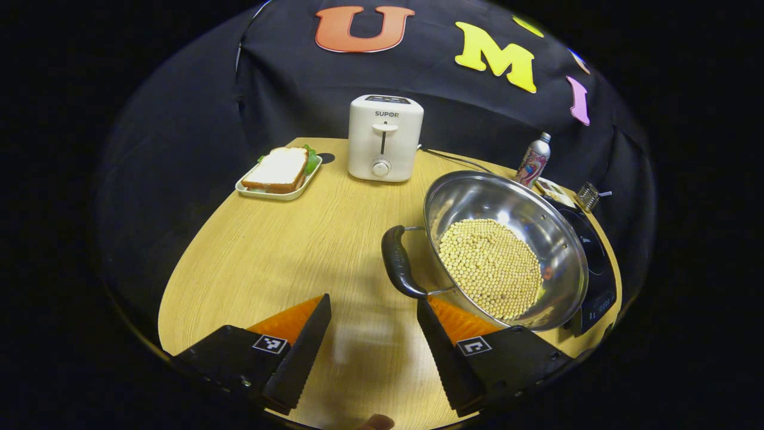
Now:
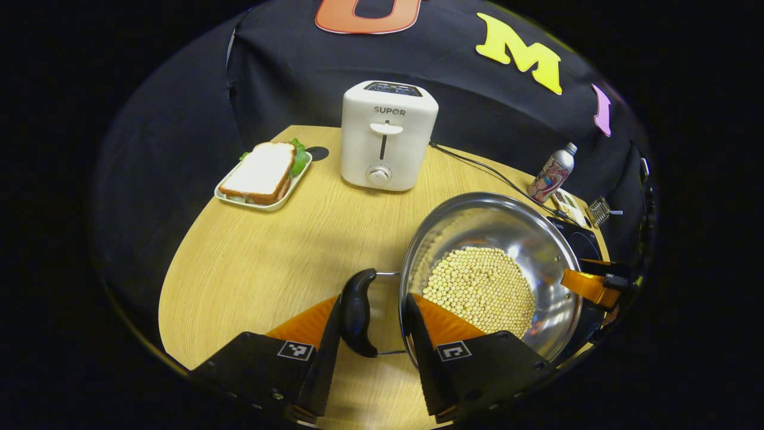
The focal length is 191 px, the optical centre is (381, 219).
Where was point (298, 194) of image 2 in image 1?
[312, 187]
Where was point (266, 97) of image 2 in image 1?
[272, 111]
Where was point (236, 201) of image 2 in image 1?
[257, 192]
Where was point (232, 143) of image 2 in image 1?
[241, 153]
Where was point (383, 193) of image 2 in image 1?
[384, 184]
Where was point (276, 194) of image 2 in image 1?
[294, 184]
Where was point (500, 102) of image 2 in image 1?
[480, 107]
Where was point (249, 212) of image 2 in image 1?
[268, 202]
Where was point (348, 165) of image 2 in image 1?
[354, 161]
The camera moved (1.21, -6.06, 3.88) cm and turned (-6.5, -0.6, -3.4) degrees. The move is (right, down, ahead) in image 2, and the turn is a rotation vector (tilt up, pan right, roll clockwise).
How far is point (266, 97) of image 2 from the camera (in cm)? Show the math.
Same point in image 1: (272, 111)
Lens distortion: too large to triangulate
Estimated depth ≈ 36.3 cm
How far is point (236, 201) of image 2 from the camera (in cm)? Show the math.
Same point in image 1: (257, 192)
Lens distortion: too large to triangulate
Estimated depth ≈ 21.9 cm
